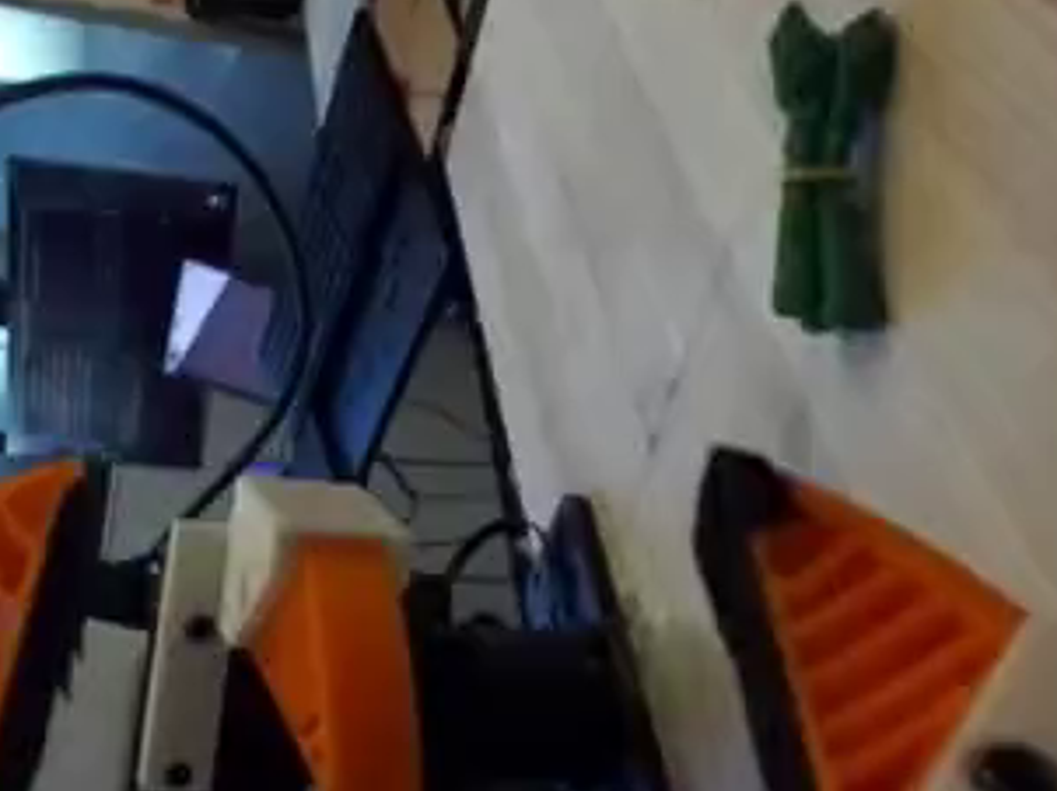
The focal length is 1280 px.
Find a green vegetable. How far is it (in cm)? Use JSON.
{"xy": [827, 117], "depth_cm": 38.5}
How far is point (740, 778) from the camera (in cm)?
42.5
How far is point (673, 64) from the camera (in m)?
0.551
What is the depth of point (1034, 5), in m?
0.322
